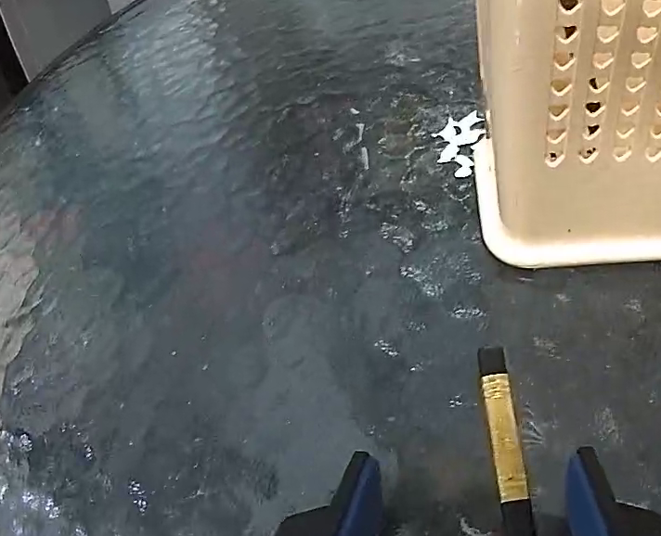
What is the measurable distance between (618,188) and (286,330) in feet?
0.330

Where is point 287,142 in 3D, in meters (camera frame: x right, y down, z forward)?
(-0.019, -0.051, 0.228)

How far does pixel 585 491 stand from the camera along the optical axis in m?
0.089

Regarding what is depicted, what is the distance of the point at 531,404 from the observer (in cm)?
13.2

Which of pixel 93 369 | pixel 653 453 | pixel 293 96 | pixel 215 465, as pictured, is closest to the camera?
pixel 653 453

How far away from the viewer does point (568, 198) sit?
13.9 centimetres

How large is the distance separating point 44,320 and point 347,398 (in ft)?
0.409

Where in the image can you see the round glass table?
(180, 249)

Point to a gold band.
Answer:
[510, 464]

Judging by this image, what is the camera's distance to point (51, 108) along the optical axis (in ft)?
1.044

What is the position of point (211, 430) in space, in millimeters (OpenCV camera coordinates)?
(-34, 43, 149)

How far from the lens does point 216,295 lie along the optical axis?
0.594ft

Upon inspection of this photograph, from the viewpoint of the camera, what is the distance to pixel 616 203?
0.138 meters

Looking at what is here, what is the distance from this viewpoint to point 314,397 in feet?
0.487

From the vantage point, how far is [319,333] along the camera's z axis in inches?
6.36

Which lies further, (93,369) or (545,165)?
(93,369)

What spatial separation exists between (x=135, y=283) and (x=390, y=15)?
0.199 metres

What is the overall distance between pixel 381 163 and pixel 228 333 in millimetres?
83

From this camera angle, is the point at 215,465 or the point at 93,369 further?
the point at 93,369
